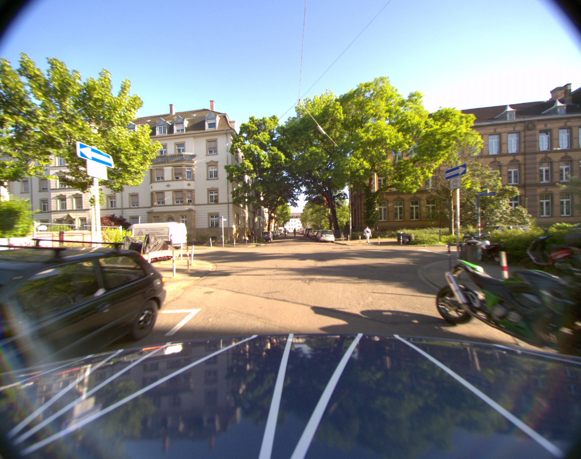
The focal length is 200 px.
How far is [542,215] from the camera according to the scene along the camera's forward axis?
27.3 metres

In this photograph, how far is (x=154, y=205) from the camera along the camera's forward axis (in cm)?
2672

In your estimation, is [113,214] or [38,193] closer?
[113,214]

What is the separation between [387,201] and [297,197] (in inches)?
710

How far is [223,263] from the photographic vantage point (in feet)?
35.4

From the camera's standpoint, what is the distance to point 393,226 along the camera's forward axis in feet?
99.1

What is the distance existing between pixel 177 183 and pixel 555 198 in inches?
1942

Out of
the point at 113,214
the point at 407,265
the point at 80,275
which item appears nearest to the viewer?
the point at 80,275

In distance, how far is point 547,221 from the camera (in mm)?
26998

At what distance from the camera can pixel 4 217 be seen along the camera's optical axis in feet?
17.0

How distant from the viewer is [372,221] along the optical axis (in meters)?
26.8

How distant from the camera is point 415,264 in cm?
879

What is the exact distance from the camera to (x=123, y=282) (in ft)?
11.0

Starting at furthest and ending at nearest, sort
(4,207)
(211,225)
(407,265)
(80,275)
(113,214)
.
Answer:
(113,214) → (211,225) → (407,265) → (4,207) → (80,275)

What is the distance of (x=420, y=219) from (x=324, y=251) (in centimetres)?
2313

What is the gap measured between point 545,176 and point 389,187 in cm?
2170

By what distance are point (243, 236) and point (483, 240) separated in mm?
26391

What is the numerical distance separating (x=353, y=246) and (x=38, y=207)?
4564 centimetres

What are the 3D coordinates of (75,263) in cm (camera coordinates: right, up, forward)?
(-274, -39, 258)

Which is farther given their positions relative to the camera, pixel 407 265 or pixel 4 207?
pixel 407 265

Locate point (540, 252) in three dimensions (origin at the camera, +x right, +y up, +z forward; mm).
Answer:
(7496, -640, 6157)

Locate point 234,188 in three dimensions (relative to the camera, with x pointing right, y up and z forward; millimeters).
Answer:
(-7417, 5531, 26368)

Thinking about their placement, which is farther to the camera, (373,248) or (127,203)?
(127,203)
